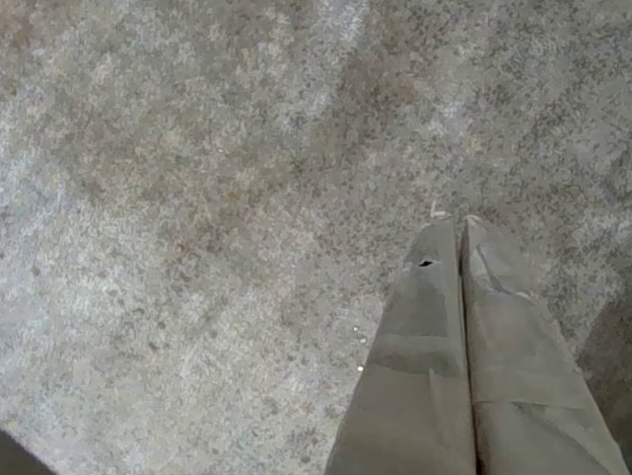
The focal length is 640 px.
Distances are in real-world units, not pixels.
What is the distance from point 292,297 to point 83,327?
0.572ft

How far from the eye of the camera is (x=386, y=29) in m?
0.466

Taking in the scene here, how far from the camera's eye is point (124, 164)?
513 mm

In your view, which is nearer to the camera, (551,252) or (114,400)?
(551,252)

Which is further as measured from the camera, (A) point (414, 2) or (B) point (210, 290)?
(B) point (210, 290)

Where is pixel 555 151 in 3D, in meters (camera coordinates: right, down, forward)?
(0.179, -0.065, 0.463)

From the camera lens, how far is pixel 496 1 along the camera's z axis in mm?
452

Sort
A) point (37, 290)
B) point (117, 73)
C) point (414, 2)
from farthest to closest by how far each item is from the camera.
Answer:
point (37, 290) → point (117, 73) → point (414, 2)

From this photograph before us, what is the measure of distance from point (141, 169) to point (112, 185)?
2.6cm

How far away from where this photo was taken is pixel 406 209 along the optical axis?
48.7cm

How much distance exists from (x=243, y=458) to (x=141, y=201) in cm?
22.8

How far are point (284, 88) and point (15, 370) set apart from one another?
325 millimetres

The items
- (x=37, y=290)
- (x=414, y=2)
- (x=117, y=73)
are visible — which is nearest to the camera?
(x=414, y=2)

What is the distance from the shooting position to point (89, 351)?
1.789 feet

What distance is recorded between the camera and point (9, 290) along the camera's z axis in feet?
1.794

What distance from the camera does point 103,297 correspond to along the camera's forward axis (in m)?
0.535

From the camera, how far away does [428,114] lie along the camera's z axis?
47.2cm

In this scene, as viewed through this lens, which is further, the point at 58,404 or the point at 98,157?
the point at 58,404

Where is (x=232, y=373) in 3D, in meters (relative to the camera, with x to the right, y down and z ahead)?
(-0.067, 0.112, 0.530)

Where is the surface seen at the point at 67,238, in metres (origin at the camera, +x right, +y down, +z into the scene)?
(-0.194, 0.002, 0.530)

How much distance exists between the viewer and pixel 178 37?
1.606ft

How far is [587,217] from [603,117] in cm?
7.5

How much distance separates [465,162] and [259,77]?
16.5cm
